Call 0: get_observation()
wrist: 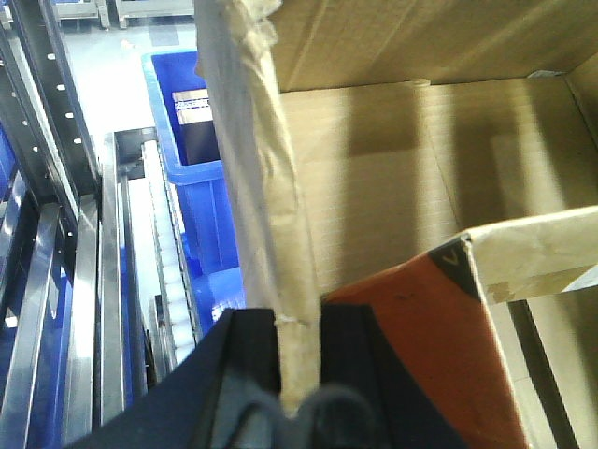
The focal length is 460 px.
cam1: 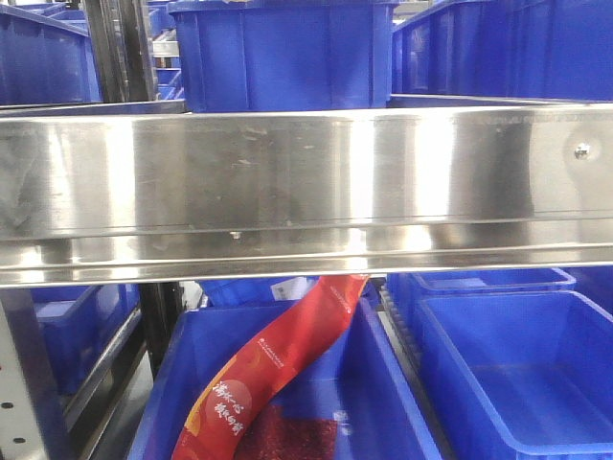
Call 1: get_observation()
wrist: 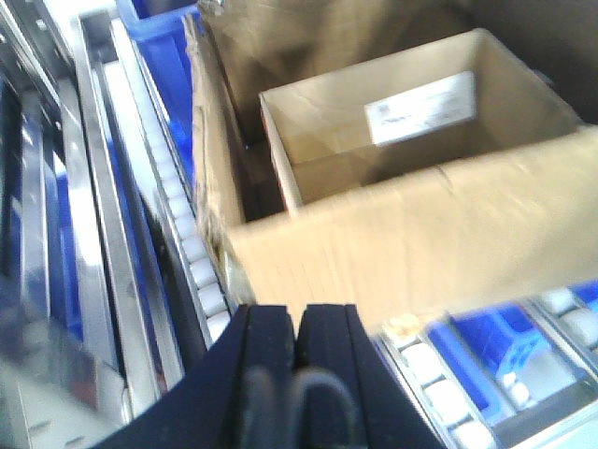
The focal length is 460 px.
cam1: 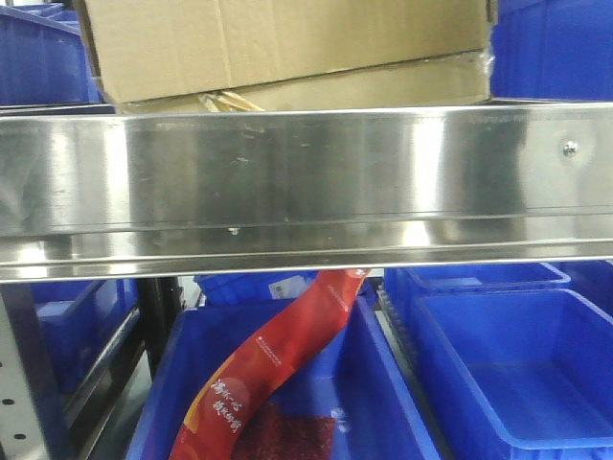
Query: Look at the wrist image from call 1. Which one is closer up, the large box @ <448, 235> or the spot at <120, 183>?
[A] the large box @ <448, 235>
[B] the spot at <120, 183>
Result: A
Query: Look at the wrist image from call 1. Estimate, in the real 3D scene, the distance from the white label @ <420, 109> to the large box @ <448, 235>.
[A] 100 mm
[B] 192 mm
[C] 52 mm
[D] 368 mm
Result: B
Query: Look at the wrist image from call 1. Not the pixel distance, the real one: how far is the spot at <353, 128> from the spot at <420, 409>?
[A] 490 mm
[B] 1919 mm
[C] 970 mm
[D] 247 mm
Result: D
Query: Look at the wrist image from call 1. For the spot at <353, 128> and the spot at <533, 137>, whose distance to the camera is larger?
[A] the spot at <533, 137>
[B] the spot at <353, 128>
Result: B
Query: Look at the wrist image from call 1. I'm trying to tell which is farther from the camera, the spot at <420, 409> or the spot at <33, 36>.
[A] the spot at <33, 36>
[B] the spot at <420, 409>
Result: A
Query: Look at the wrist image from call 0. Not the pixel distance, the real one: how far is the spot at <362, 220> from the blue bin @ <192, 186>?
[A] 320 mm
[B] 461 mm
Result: A
